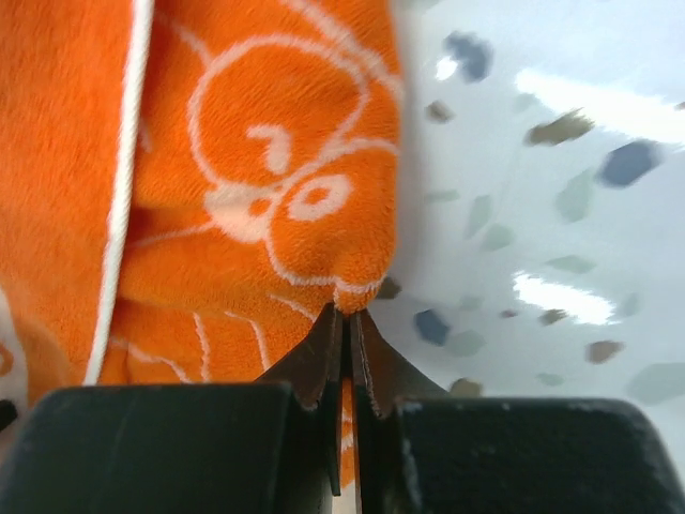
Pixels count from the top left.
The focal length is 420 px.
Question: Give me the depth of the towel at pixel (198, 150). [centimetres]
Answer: 13.6 centimetres

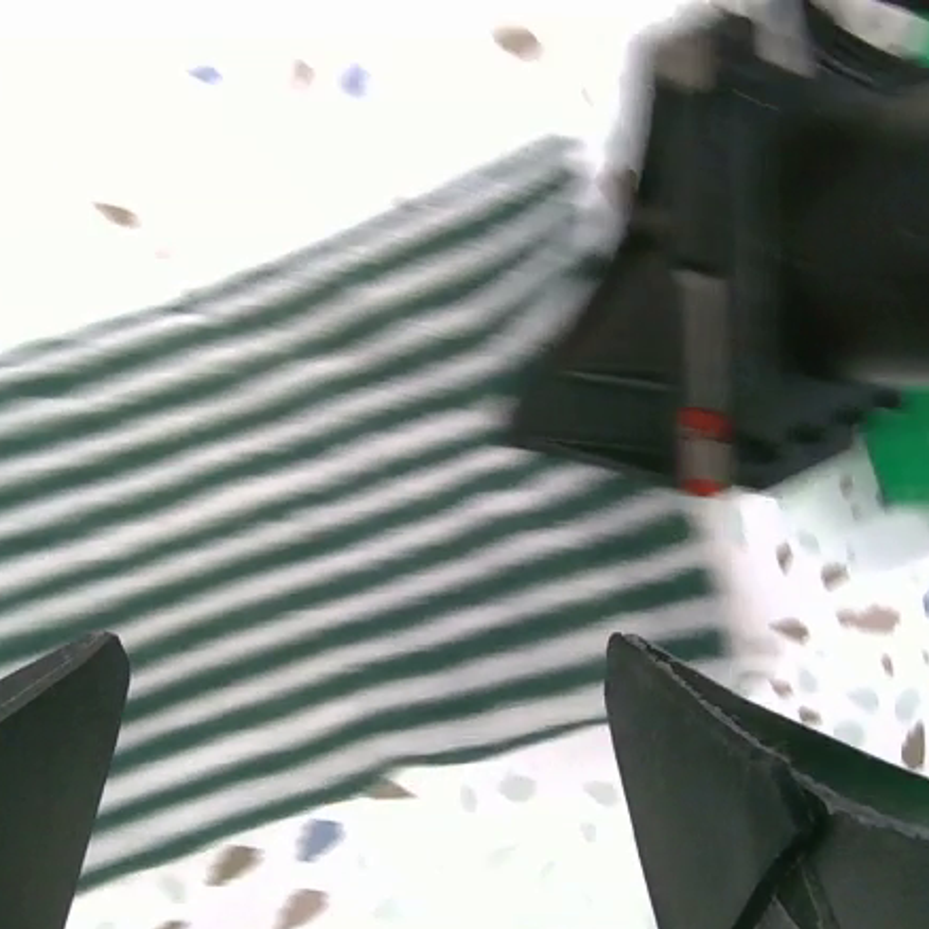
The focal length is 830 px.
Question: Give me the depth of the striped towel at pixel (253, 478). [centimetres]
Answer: 30.7 centimetres

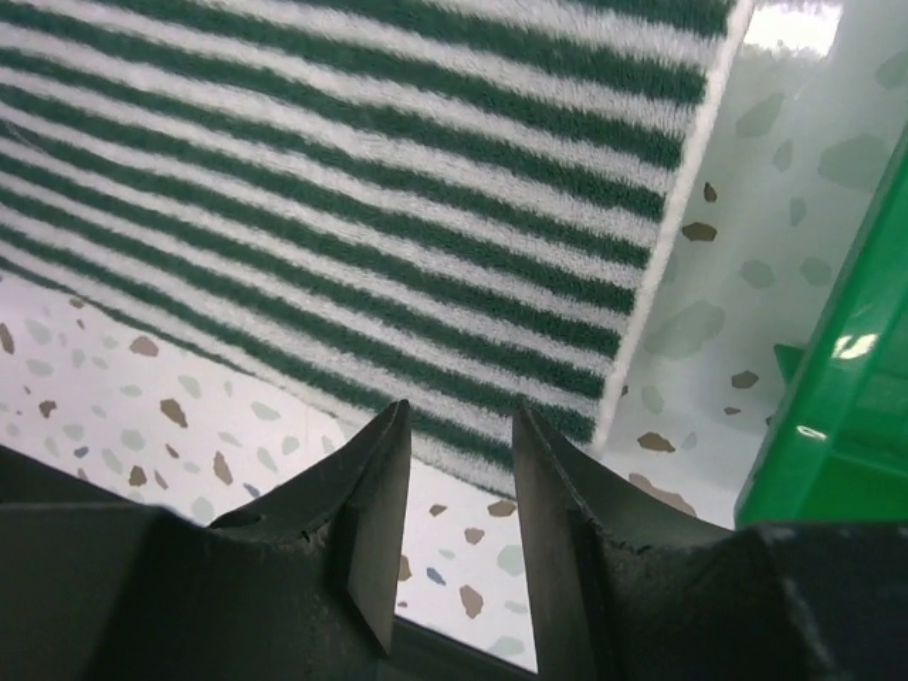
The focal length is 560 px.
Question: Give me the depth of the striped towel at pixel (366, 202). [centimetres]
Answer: 21.6 centimetres

